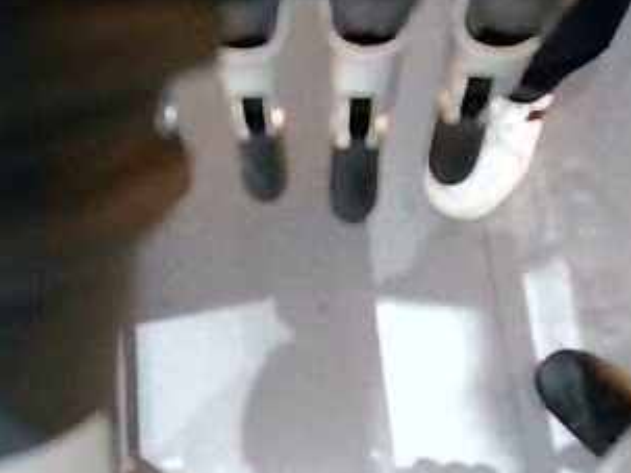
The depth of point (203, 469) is 69.2 centimetres.
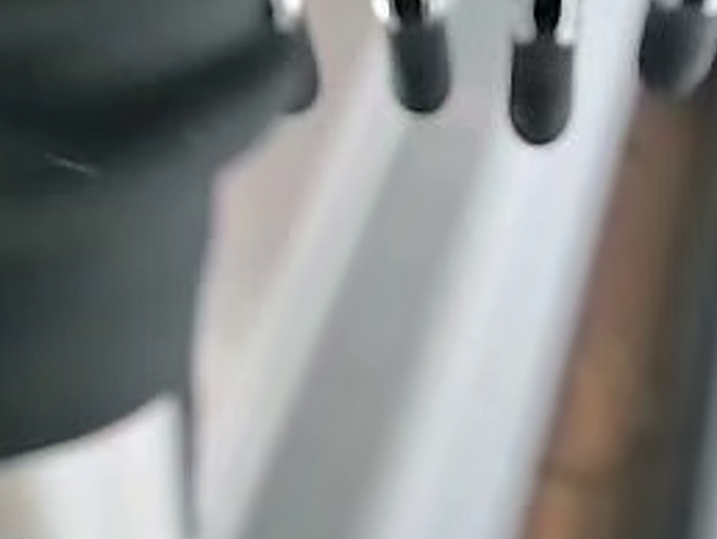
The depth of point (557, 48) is 15.6 centimetres.
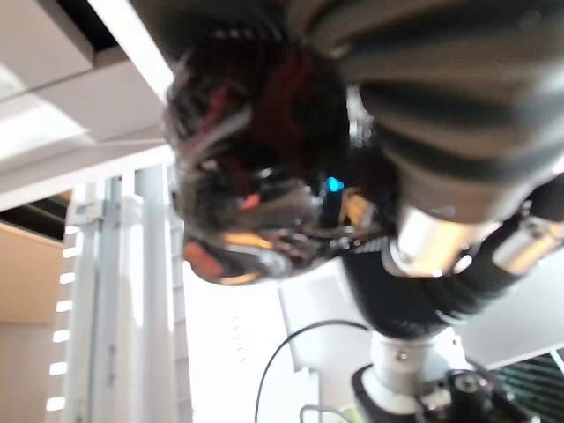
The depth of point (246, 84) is 8.5 centimetres.
